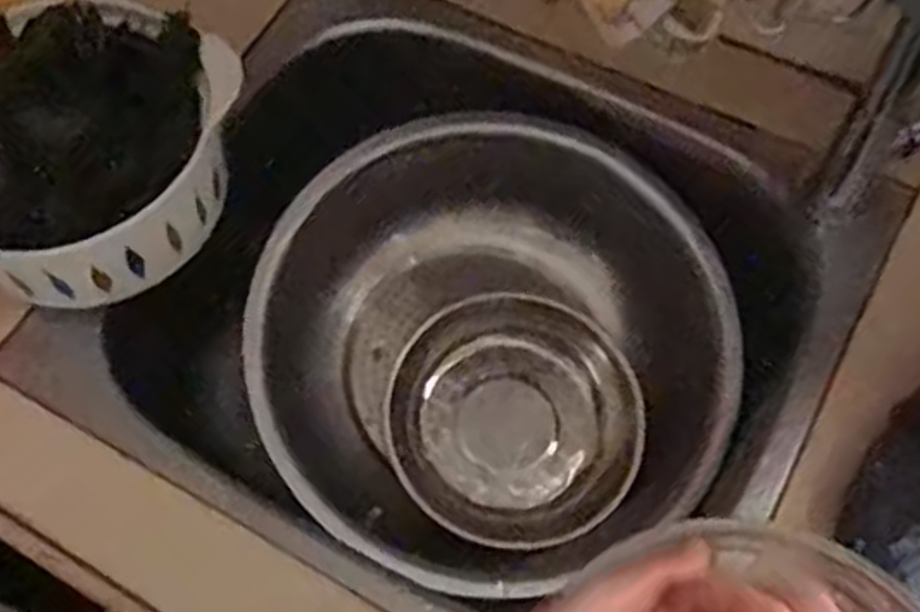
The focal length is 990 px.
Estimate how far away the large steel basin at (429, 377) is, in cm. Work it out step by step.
Edge pixels: (241, 355), (743, 355)
True size: about 34.3 cm
Size in the image = 743 - 241 = 502 px
Depth = focal length * true size / size in the image = 990 * 34.3 / 502 = 67.6 cm
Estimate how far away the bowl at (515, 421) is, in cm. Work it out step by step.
Edge pixels: (384, 426), (645, 426)
True size: about 17.4 cm
Size in the image = 645 - 384 = 261 px
Depth = focal length * true size / size in the image = 990 * 17.4 / 261 = 66.0 cm
